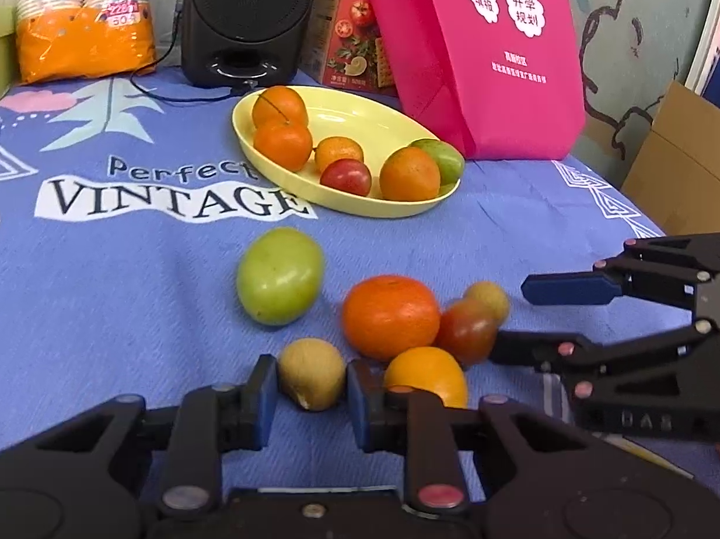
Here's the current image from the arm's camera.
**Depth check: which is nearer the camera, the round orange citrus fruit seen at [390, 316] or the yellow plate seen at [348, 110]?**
round orange citrus fruit

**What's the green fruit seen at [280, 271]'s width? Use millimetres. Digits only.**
37

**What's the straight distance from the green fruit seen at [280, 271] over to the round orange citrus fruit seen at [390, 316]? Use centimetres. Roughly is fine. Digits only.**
5

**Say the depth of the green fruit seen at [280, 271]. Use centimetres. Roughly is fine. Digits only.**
19

